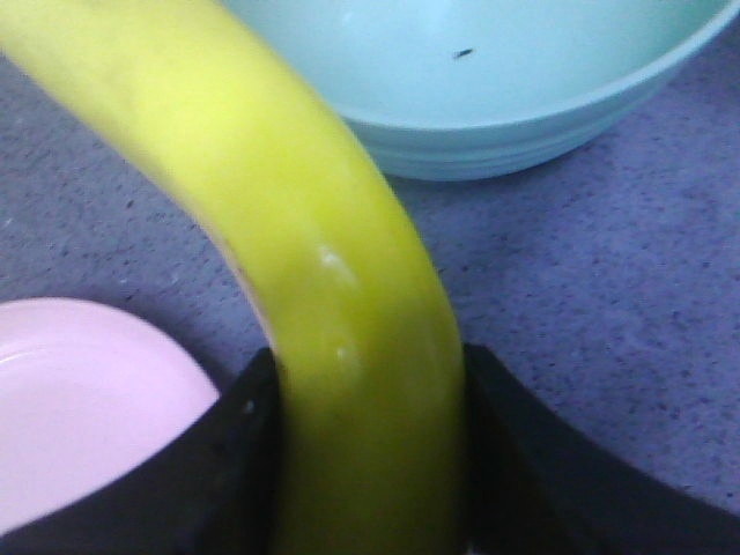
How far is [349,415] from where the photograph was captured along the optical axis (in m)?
0.092

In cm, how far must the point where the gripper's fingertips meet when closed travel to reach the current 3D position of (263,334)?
13.0

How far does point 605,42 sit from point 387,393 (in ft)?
0.700

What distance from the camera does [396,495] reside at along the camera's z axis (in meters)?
0.092

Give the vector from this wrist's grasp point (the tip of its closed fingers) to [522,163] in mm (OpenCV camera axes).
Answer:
(52, -64, 80)

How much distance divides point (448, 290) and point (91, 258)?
0.161 m

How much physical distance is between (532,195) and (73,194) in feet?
0.701

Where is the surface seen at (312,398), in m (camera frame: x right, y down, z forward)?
(-0.010, 0.024, 0.094)

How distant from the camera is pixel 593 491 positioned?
6.3 centimetres

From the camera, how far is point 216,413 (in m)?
0.086

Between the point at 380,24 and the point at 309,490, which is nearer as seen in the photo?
the point at 309,490

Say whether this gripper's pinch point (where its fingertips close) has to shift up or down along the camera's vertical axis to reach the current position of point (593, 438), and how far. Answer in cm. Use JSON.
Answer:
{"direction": "down", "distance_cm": 3.4}

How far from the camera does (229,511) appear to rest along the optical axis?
63 millimetres

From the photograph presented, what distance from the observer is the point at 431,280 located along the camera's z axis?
100mm

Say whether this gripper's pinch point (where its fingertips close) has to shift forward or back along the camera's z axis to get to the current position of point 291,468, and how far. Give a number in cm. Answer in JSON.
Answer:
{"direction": "back", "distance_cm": 2.0}

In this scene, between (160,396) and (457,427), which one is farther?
(160,396)

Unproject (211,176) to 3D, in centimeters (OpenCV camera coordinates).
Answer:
(-2.6, -1.3, 9.1)

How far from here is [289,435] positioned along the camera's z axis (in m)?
0.096

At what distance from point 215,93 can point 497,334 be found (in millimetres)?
166

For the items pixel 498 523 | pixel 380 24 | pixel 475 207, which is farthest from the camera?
pixel 380 24

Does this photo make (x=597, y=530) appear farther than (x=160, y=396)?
No

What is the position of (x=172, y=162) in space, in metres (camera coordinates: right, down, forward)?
(-0.032, -0.015, 0.092)

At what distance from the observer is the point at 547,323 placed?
22.7cm

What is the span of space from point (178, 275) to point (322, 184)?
0.178m

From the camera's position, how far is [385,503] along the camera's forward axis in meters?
0.092

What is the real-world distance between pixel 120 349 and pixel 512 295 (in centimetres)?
15.8

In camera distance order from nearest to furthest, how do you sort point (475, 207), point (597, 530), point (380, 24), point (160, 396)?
1. point (597, 530)
2. point (160, 396)
3. point (475, 207)
4. point (380, 24)
